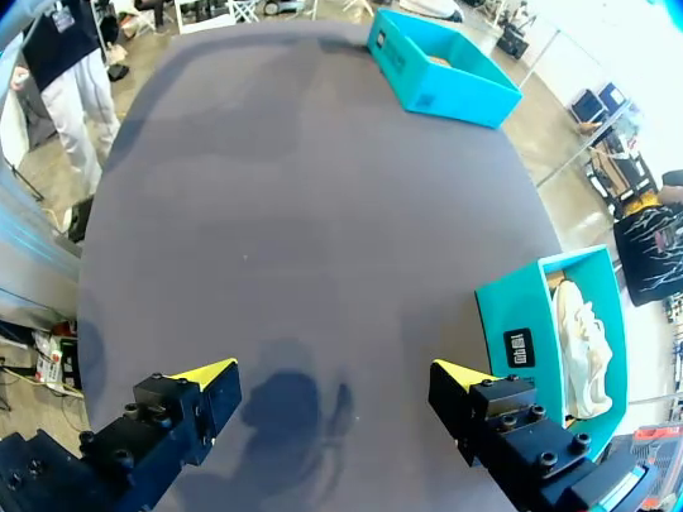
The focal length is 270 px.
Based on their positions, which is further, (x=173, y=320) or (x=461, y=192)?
(x=461, y=192)

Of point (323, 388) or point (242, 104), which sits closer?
point (323, 388)

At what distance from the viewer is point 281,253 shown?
355mm

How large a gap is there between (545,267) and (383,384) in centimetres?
28.6

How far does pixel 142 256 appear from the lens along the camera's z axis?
313 millimetres

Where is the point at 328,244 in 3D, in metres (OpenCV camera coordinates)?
(-0.019, -0.016, 0.373)

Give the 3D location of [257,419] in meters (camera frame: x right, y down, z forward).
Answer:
(-0.104, 0.201, 0.272)

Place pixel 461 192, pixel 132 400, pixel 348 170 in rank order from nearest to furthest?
pixel 132 400, pixel 348 170, pixel 461 192

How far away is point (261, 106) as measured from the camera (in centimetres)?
45.4

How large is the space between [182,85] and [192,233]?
16.85 inches

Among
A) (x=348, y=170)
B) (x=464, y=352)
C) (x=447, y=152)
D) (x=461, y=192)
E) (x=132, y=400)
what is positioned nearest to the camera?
(x=132, y=400)

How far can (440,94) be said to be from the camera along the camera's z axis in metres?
0.474

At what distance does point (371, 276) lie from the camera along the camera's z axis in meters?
0.368

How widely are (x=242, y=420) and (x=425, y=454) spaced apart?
257mm

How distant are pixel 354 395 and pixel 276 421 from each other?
106 mm

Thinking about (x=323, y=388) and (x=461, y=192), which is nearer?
(x=323, y=388)

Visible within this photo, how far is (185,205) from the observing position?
1.161ft

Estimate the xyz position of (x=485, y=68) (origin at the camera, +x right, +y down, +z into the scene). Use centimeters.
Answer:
(41.6, -54.8, 54.6)

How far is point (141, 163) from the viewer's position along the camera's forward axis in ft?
1.195

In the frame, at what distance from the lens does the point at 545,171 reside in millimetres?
1952

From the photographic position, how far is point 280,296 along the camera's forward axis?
0.335m

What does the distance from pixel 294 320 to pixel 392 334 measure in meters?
0.133

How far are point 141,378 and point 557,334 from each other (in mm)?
539
